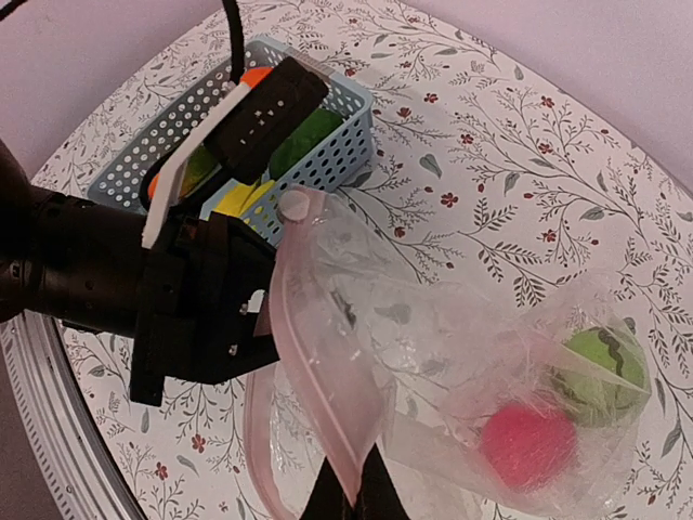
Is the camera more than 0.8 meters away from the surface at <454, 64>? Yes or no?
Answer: no
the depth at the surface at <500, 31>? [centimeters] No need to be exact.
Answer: About 41 centimeters from the camera.
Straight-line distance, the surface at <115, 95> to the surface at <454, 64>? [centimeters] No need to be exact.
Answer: That's roughly 60 centimeters.
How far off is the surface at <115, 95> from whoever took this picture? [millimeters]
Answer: The camera is 560 millimeters from the surface at <115, 95>.
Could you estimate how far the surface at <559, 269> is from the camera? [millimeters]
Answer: Estimated at 311 millimeters.
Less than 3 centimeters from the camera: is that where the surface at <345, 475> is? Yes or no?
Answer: no
